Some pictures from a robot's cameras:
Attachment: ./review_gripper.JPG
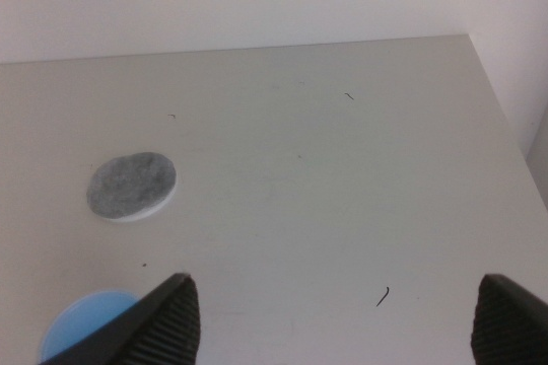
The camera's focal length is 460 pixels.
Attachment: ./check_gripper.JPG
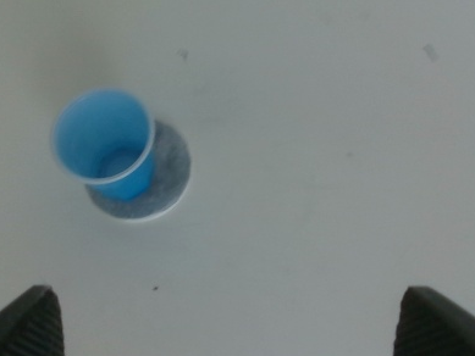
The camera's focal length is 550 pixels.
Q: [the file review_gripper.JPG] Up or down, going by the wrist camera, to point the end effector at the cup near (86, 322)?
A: Looks like down.
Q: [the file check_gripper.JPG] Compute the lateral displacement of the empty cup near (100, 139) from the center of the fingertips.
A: Looks like 84 millimetres left.
